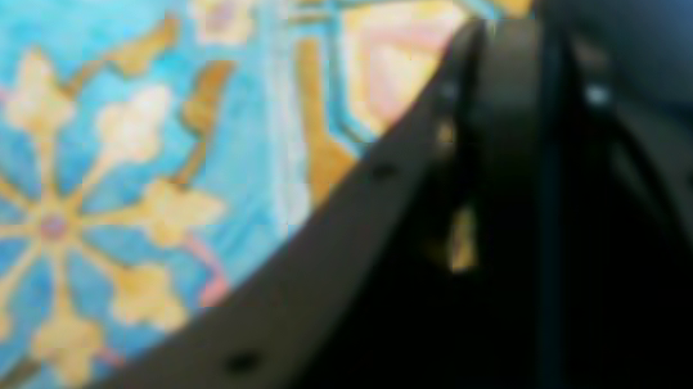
### Guess how far point (214, 30) is from the lens. (Unit: cm) Reply in plain English.
Depth: 13.7 centimetres.

### Is the separation between the tablecloth @ (32, 99) and the camera under 40 centimetres?
yep

